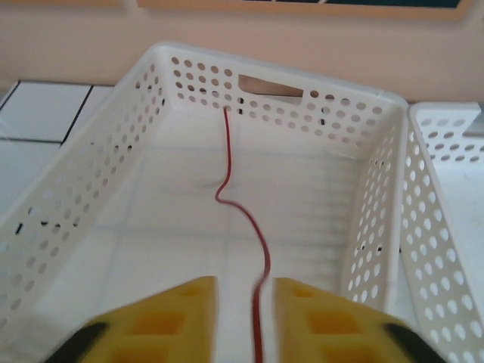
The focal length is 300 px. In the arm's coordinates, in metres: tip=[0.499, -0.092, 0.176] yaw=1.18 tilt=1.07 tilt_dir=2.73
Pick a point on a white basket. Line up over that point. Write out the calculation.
White basket: pixel (125, 193)
Spot straight below the gripper: (236, 348)
Offset right in the picture ≈ -0.113 m
Offset up in the picture ≈ 0.136 m
Picture right, in the arm's axes = (cos(yaw), sin(yaw)) = (cos(1.18), sin(1.18)) = (0.381, 0.925)
Picture up, in the arm's axes = (-sin(yaw), cos(yaw)) = (-0.925, 0.381)
Move = offset right × picture right + offset up × picture up = -0.113 × (0.381, 0.925) + 0.136 × (-0.925, 0.381) = (-0.169, -0.053) m
New position = tip + move = (0.499, -0.092) + (-0.169, -0.053) = (0.330, -0.145) m
Distance to move = √((-0.169)² + (-0.053)²) = 0.177 m
Already lined up (within 0.02 m)? 0.177 ≥ 0.02, so no
